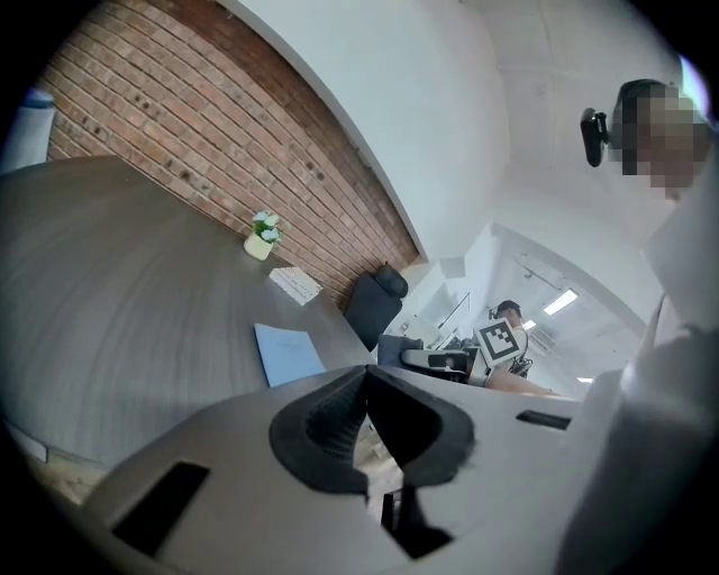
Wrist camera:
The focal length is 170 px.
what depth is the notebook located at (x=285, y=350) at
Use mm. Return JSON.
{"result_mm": 337}

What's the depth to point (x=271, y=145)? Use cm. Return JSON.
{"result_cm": 52.6}

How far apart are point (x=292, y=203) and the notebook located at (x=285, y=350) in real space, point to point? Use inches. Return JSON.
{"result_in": 26.2}

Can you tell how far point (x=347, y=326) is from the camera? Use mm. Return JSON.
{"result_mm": 765}

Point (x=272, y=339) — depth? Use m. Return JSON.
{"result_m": 0.334}

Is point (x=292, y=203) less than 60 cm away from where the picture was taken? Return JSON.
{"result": false}

